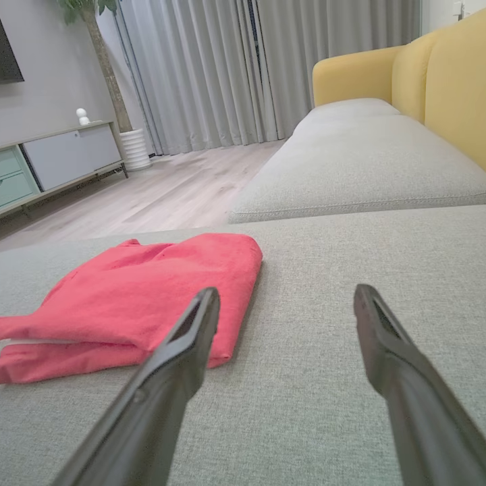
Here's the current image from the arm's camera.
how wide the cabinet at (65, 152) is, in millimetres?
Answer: Probably around 315 millimetres.
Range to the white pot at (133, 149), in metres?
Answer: 3.178 metres, roughly.
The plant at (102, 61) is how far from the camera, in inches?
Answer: 115.6 inches, roughly.
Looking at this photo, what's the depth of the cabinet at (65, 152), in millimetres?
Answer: Roughly 2354 millimetres from the viewpoint.
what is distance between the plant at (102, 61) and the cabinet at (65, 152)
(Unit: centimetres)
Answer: Close to 119.9 centimetres.
